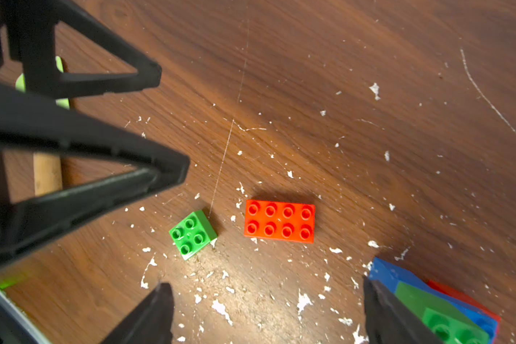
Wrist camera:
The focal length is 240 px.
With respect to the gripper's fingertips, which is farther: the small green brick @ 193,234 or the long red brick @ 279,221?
The small green brick.
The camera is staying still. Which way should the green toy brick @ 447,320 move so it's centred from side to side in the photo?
Left.
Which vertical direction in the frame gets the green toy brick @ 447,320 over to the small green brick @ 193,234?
Up.
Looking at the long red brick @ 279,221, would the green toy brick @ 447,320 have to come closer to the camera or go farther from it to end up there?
Farther.
